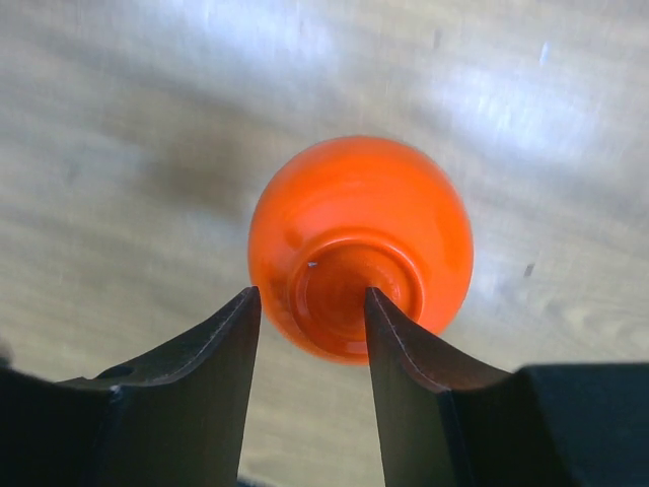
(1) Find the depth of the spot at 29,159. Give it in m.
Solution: Close to 0.203 m.
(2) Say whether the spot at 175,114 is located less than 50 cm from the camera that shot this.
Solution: yes
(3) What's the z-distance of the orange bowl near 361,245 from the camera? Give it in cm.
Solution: 14.4 cm, roughly.
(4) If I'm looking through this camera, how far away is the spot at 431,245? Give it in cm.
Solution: Estimated at 15.0 cm.
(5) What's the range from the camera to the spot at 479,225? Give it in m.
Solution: Depth: 0.196 m.
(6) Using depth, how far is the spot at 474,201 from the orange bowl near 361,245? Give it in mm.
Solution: It's about 78 mm.
